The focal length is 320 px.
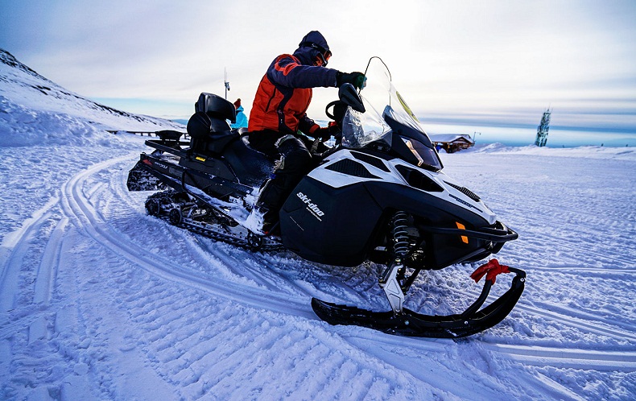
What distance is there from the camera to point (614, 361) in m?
1.84

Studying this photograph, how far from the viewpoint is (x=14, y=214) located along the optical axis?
3381 mm

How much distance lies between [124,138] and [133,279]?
557 inches

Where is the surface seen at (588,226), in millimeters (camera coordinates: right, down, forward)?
(3742, 361, 4453)

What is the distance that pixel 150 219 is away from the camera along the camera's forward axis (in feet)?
12.3

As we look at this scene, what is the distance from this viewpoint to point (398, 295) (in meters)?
1.97

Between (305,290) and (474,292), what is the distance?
133cm

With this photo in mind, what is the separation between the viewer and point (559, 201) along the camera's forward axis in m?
6.11

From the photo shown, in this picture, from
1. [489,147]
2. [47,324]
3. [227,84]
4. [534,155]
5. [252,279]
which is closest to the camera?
[47,324]

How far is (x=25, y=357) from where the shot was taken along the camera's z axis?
61.4 inches

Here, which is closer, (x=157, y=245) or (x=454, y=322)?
(x=454, y=322)

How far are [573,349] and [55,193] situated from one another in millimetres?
5754

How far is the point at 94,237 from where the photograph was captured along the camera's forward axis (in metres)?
3.09

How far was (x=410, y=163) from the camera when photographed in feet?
7.11

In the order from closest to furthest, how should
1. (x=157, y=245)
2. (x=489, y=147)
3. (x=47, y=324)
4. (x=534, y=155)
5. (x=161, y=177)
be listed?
(x=47, y=324), (x=157, y=245), (x=161, y=177), (x=534, y=155), (x=489, y=147)

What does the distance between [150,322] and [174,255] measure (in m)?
1.03

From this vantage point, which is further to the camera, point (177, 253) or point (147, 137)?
point (147, 137)

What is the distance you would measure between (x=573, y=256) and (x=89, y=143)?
44.1 ft

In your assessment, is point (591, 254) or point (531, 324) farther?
point (591, 254)

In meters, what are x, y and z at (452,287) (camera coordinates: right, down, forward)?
(1.09, 0.70, 2.61)

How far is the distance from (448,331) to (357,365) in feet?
2.04

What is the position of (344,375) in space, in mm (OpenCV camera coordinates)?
(133, 865, 1593)

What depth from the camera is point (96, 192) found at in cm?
470
